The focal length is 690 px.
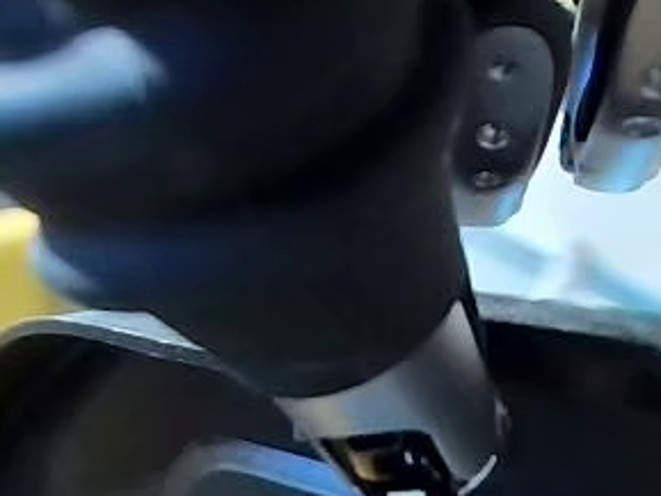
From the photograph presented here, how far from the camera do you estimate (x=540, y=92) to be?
0.10 metres

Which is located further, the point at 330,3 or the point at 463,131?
the point at 463,131

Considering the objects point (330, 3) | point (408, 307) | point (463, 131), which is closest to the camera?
point (330, 3)

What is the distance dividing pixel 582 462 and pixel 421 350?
0.06 m

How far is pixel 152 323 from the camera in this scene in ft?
0.54

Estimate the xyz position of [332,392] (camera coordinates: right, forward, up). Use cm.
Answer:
(0.0, 8.6, -1.8)

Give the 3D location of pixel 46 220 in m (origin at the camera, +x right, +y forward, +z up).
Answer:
(-0.026, 0.068, 0.002)

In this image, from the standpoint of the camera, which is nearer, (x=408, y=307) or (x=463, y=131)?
(x=408, y=307)

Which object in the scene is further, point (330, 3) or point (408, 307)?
point (408, 307)

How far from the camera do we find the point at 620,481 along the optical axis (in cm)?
12.3

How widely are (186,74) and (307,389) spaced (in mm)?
45

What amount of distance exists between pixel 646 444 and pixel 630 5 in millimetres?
77

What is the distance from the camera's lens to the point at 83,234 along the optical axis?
0.07m

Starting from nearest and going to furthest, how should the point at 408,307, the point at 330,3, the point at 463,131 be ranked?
the point at 330,3 → the point at 408,307 → the point at 463,131

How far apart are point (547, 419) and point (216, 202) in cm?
9.2

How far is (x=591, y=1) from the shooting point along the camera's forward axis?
94 mm

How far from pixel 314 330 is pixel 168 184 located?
0.02 m

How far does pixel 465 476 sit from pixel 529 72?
2.48 inches

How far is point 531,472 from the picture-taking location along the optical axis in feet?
0.44

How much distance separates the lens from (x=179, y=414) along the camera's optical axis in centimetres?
19.2

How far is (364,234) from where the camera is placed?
0.223 feet

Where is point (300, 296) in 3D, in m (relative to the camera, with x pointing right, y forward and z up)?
(-0.003, 0.072, -0.005)

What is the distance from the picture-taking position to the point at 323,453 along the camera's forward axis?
9.9 centimetres
